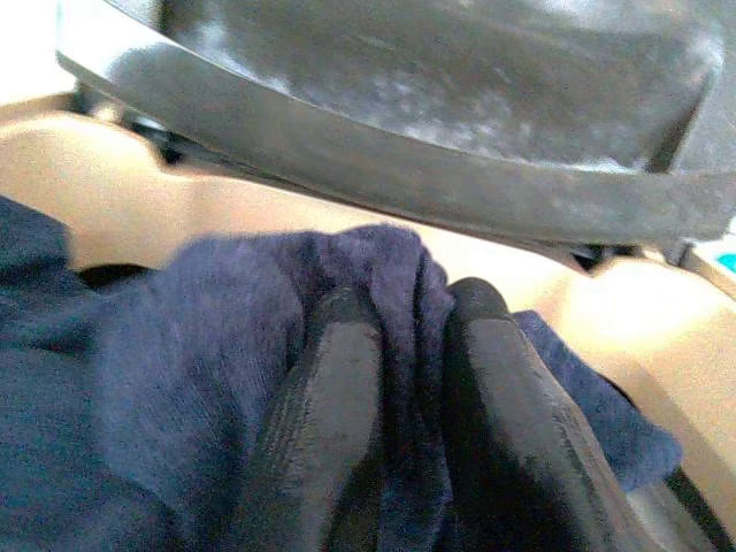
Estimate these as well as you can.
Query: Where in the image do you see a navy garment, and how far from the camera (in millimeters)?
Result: (208, 381), 76 mm
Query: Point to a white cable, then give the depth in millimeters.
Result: I can't see the white cable here.
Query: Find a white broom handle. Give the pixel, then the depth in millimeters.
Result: I don't see the white broom handle anywhere in the frame.
